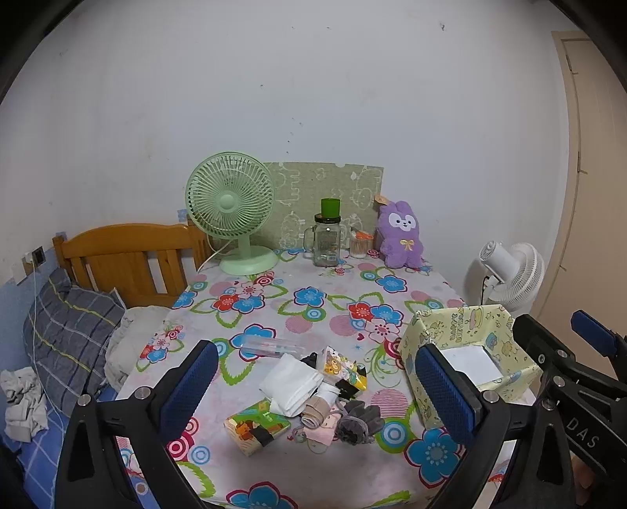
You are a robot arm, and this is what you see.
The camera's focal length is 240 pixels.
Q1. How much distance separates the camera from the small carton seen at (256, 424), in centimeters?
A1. Roughly 24.7 centimeters

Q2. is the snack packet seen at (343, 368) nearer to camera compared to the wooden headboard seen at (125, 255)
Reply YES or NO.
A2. YES

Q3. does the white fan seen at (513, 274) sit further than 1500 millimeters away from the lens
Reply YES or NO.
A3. NO

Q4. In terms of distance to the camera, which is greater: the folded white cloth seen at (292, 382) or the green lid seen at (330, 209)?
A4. The green lid

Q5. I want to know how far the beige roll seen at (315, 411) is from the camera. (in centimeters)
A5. Roughly 24.9 centimeters

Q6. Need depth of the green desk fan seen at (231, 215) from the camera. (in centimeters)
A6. Roughly 51.2 centimeters

